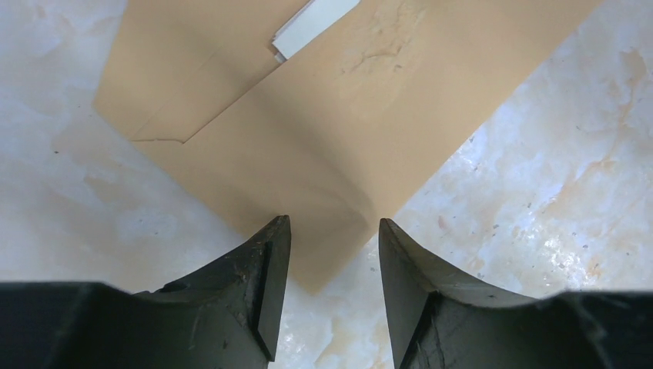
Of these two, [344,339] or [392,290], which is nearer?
[392,290]

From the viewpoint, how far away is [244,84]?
5.70 inches

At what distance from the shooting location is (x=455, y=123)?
0.164 meters

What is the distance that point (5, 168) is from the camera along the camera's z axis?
134 mm

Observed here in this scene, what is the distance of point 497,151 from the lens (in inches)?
6.72

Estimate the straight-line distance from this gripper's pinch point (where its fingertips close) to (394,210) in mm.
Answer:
36

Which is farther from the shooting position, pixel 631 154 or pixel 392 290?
pixel 631 154

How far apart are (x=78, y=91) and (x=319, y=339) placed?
0.157 metres

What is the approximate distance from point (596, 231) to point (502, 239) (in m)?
0.061

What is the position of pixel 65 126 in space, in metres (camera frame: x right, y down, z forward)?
(-0.110, -0.024, 0.135)

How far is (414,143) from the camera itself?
0.162m

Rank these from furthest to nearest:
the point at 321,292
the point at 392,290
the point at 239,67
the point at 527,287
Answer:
the point at 527,287
the point at 321,292
the point at 239,67
the point at 392,290

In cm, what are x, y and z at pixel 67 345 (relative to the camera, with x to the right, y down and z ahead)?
(-2.5, 1.5, 3.1)

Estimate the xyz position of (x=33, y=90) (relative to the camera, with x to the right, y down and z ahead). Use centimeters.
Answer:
(-11.9, -3.8, 13.1)

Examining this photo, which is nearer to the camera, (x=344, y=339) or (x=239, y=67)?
(x=239, y=67)

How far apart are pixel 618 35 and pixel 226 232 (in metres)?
0.223

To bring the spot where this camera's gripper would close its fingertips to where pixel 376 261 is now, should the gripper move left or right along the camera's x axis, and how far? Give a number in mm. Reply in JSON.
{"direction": "right", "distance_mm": 22}

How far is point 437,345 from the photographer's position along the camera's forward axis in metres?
0.064

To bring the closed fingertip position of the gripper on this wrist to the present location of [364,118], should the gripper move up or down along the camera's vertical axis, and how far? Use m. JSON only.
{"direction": "up", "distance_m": 0.050}

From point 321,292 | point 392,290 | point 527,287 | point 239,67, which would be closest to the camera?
point 392,290

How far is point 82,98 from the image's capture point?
0.442 feet

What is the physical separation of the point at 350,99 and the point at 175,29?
0.080m

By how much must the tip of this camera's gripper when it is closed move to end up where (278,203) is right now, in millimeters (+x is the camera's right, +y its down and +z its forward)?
(-25, -11, 6)

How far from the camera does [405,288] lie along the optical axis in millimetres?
91

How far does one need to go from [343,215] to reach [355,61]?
72 mm

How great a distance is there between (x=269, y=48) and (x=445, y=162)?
0.327 feet

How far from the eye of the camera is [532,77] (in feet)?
0.551
